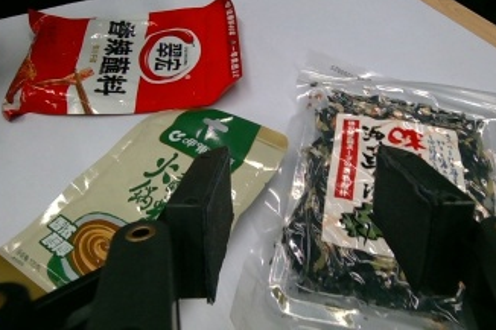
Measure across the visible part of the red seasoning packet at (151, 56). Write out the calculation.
True span ≈ 19.9 cm
Endpoints: (21, 68), (239, 49)
Span in the image = √((239 − 21)² + (68 − 49)²) = 219 px
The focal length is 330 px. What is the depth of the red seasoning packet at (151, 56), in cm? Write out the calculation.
Distance = focal length × true span / span in the image = 330 × 19.9 / 219 = 30.0 cm
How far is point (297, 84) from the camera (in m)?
0.323
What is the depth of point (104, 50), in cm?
33.5
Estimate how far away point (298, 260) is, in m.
0.205
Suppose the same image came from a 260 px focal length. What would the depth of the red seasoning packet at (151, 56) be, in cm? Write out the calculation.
Distance = focal length × true span / span in the image = 260 × 19.9 / 219 = 23.6 cm
